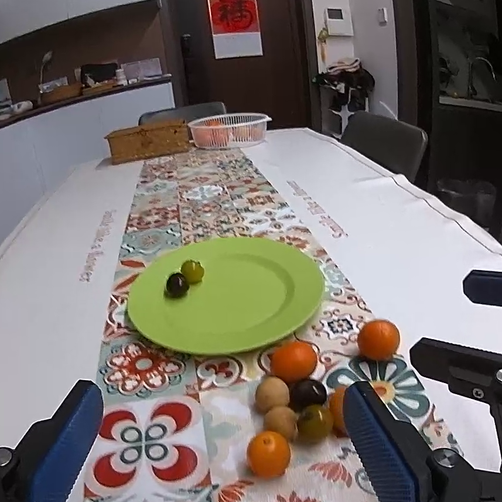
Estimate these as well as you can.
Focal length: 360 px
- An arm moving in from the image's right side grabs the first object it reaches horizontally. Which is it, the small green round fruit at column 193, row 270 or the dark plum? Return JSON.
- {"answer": "the dark plum"}
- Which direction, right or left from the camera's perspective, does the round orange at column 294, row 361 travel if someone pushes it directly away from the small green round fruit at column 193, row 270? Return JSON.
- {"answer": "right"}
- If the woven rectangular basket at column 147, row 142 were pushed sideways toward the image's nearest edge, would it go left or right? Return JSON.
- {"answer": "left"}
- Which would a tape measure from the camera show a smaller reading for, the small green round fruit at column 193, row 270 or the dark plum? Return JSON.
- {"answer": "the dark plum"}
